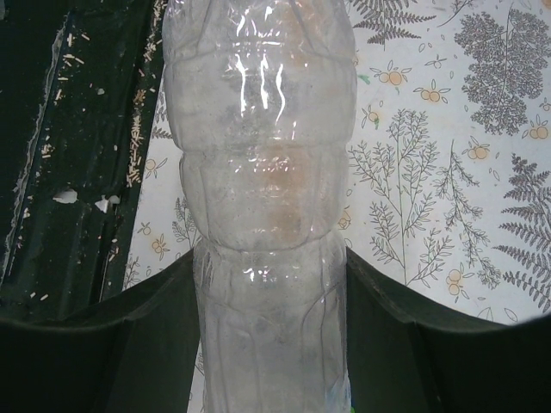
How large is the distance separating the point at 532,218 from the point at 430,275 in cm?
10.0

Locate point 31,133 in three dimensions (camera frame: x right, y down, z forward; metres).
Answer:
(-0.191, -0.060, 0.262)

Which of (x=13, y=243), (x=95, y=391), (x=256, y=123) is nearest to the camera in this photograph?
(x=95, y=391)

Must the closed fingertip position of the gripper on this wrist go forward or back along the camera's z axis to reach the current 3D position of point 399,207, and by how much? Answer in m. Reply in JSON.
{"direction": "forward", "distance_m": 0.115}

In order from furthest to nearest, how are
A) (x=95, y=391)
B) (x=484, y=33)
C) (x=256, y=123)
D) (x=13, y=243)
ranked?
(x=484, y=33) > (x=13, y=243) > (x=256, y=123) > (x=95, y=391)

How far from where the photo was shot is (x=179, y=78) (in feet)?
0.285

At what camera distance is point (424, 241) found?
25.9cm

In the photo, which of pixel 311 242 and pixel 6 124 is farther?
pixel 6 124

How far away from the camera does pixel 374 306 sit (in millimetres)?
88

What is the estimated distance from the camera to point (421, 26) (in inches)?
11.87

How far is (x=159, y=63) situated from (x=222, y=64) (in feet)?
0.834

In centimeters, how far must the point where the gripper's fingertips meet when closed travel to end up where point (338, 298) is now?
5.1

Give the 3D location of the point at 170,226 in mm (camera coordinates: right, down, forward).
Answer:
(-79, 12, 252)

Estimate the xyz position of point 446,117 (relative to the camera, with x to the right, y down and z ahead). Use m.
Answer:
(0.144, -0.078, 0.283)

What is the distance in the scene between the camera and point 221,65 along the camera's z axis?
8.1cm

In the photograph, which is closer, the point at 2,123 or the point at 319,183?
the point at 319,183

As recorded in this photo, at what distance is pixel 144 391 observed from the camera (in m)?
0.075

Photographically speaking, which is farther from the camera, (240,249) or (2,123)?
(2,123)

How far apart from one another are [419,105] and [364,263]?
0.215 meters

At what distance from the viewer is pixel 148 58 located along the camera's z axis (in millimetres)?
300

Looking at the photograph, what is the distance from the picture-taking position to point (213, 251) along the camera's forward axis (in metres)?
0.095

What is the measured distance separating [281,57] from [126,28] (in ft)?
0.915

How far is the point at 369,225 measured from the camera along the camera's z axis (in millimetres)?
260

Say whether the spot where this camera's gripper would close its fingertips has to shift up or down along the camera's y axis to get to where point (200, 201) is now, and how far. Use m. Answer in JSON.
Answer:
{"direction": "up", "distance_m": 0.021}

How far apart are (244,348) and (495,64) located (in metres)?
0.331

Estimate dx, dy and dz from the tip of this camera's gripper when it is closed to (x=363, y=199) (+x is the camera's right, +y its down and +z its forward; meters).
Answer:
(0.070, -0.028, 0.115)

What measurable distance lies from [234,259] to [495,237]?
250mm
